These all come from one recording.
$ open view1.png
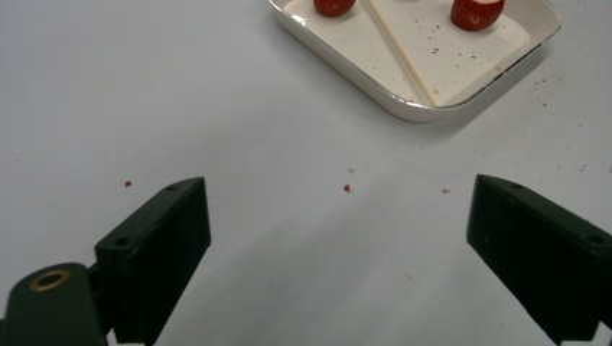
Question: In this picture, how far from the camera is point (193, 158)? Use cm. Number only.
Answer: 15.3

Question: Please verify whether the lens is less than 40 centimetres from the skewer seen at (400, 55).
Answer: Yes

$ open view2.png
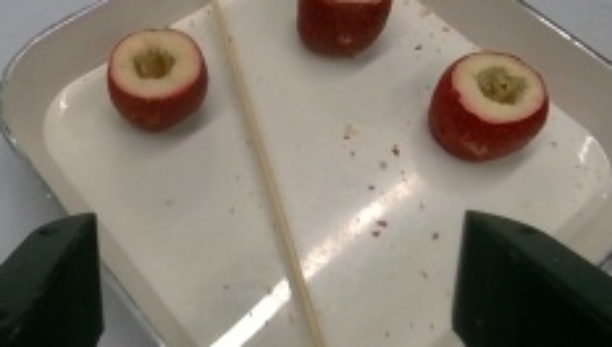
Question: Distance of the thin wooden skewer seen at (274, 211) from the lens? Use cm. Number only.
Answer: 16.1

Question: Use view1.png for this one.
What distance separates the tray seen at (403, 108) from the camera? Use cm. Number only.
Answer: 15.8

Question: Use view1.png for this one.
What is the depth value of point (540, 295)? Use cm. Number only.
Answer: 7.0

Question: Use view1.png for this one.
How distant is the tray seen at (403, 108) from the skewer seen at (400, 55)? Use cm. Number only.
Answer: 5.6

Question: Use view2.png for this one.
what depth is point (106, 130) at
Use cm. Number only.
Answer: 16.9

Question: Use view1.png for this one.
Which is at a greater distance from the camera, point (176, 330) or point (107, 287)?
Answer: point (176, 330)

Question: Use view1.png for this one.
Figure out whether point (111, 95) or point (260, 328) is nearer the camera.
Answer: point (260, 328)

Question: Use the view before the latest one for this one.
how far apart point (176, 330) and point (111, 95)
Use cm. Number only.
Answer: 13.1

